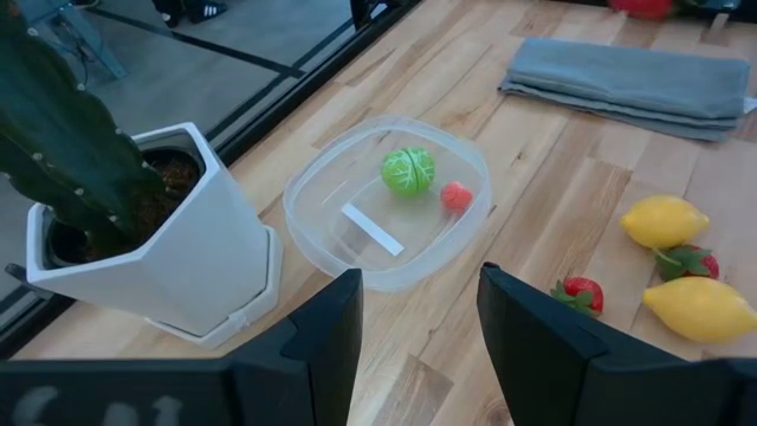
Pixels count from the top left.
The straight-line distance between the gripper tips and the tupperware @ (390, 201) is 0.28 m.
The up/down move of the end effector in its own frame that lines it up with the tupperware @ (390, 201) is 0.06 m down.
